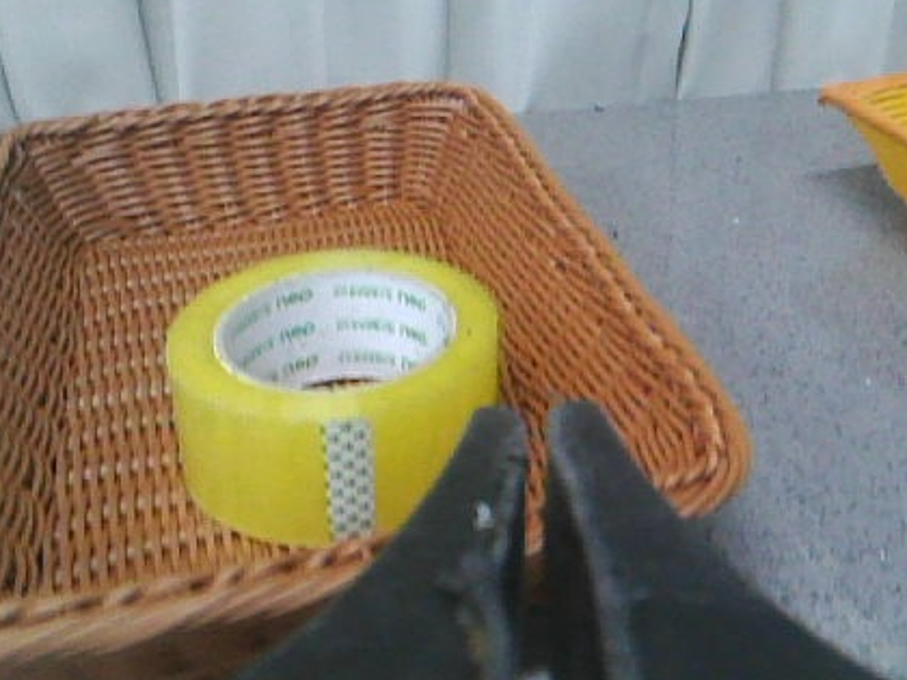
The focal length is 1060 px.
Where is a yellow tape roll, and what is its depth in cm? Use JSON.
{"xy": [331, 370], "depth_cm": 41.7}
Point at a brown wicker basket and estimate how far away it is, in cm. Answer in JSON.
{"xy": [29, 553], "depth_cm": 33.5}
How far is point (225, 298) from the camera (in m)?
0.381
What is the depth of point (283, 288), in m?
0.394
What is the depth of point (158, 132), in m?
0.526
